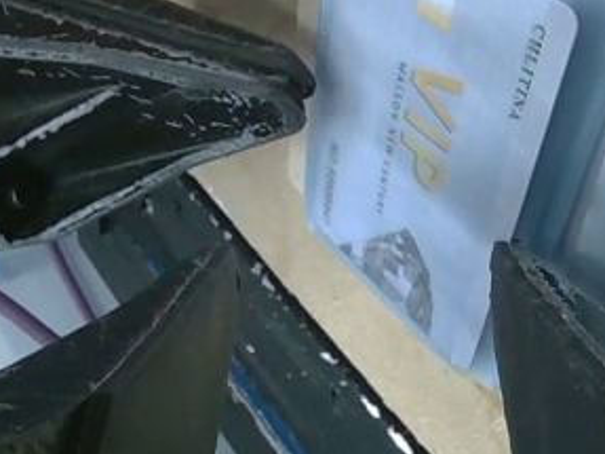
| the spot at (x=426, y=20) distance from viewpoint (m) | 0.141 |
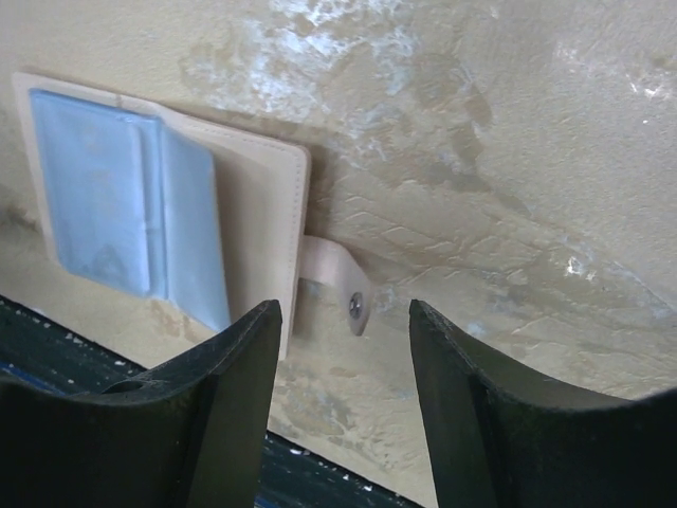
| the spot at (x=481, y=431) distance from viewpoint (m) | 0.070 |
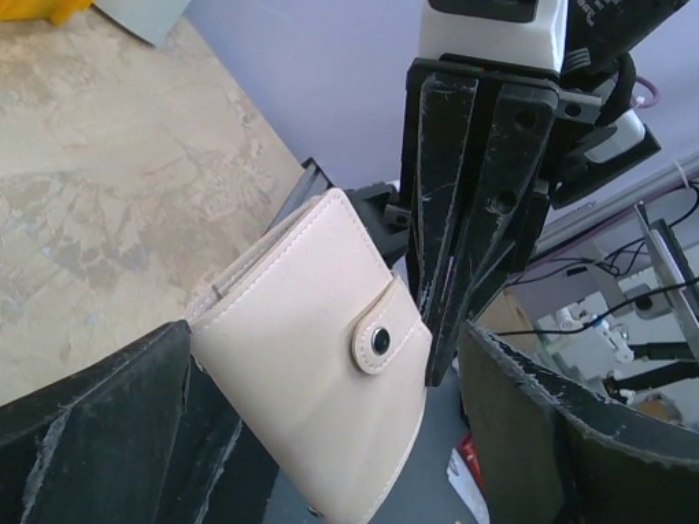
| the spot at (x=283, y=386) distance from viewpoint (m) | 0.165 |
